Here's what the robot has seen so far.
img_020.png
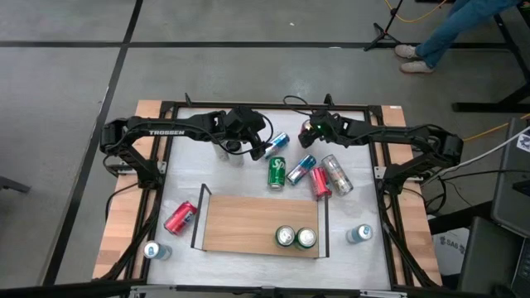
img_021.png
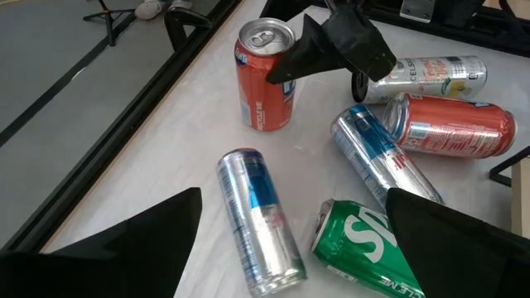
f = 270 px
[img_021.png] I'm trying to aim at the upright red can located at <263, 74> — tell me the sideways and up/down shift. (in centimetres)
1.5 cm to the left and 3.8 cm up.
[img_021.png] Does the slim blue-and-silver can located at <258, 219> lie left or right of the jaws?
Left.
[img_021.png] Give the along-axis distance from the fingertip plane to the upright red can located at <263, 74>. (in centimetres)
16.7 cm.
